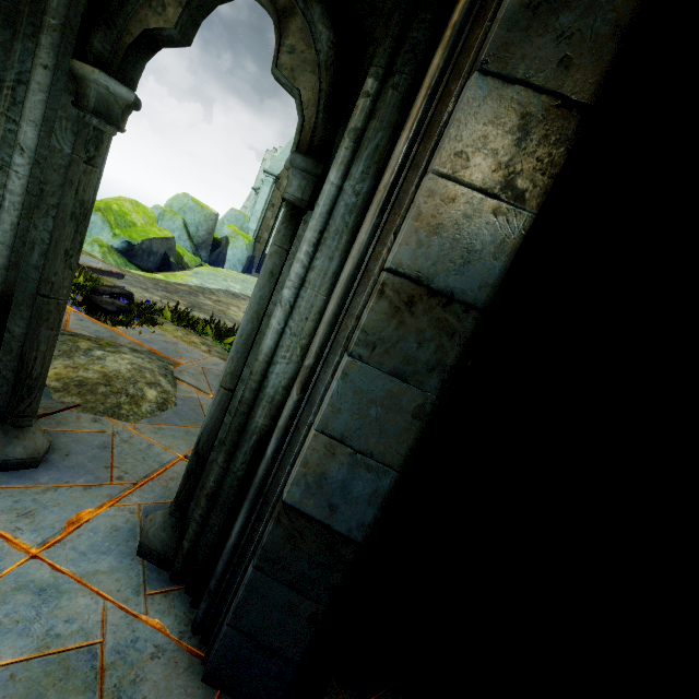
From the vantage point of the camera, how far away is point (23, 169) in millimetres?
1713

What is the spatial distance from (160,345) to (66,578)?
132 inches

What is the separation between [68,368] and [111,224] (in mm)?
9097

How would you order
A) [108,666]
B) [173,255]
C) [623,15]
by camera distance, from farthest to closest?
[173,255] → [108,666] → [623,15]

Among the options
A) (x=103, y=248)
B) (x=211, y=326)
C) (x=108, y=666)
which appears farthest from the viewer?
(x=103, y=248)

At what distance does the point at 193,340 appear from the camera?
17.8 ft

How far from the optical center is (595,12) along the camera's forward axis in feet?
3.20

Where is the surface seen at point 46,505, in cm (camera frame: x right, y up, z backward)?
(-171, -88, -197)

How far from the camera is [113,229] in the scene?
10.1m

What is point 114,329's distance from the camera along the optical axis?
14.6 ft

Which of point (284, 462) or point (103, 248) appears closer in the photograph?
point (284, 462)

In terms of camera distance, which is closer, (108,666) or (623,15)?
(623,15)

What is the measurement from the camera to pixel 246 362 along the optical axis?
177cm

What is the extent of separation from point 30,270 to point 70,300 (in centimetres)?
418

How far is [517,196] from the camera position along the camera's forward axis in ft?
3.51

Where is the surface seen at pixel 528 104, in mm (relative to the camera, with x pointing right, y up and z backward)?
(527, 724, -1032)

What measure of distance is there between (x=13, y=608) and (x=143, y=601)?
1.63ft

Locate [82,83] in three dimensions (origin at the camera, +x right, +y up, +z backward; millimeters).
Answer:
(-1281, 1276, -1677)

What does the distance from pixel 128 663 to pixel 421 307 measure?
1.90 metres

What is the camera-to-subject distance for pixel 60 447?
7.83ft

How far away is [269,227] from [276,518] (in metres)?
22.6

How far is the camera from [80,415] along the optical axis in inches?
109

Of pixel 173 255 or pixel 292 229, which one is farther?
pixel 173 255
